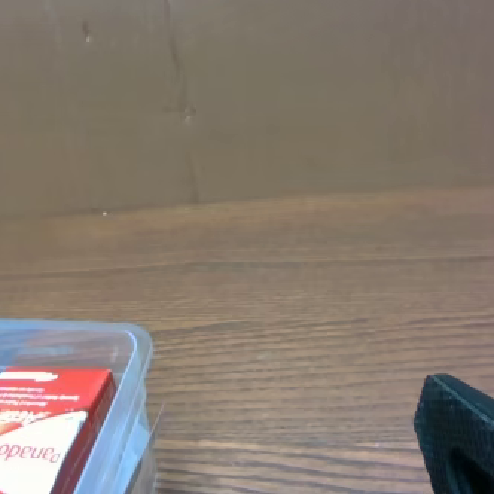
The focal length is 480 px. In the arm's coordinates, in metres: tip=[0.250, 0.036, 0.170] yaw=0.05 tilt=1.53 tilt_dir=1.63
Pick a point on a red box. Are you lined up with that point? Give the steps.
Red box: pixel (27, 433)
Going straight down, the gripper lands: below the image
Gap right in the image ≈ -0.092 m
Gap up in the image ≈ 0.095 m
Image right, in the arm's axes = (cos(yaw), sin(yaw)) = (cos(0.05), sin(0.05)) = (0.999, 0.050)
Image up, in the arm's axes = (-sin(yaw), cos(yaw)) = (-0.050, 0.999)
Move = gap right * image right + gap up * image up = -0.092 * (0.999, 0.050) + 0.095 * (-0.050, 0.999) = (-0.097, 0.090) m
New position = tip + move = (0.250, 0.036) + (-0.097, 0.090) = (0.153, 0.126) m
Distance to move = sqrt((-0.097)^2 + 0.090^2) = 0.132 m
Lined up (within 0.02 m)? 0.132 >= 0.02, so no
